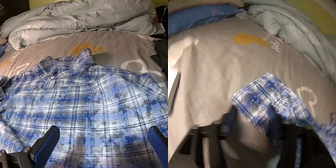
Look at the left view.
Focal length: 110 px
Prompt: what depth is the plaid shirt at (x=79, y=104) at
No need to be exact.
Response: 0.20m.

Prompt: the depth at the surface at (x=91, y=158)? No need to be exact.
Response: 0.11m.

Prompt: How long would a straight line from the plaid shirt at (x=79, y=104) to the surface at (x=62, y=103) be? No need to be exact.
Response: 0.04m.

Prompt: What's the camera's distance to the surface at (x=62, y=103)? No need to be exact.
Response: 0.21m.

Prompt: Which is closer to the camera if you compare the surface at (x=86, y=78) and the surface at (x=61, y=38)?
Response: The surface at (x=86, y=78).

Prompt: Distance of the surface at (x=61, y=38) relative to the surface at (x=86, y=78)? No need to be exact.
Response: 0.44m.

Prompt: how far behind the surface at (x=81, y=117), depth-wise, is the surface at (x=41, y=106)? No need to be exact.
Response: 0.04m.

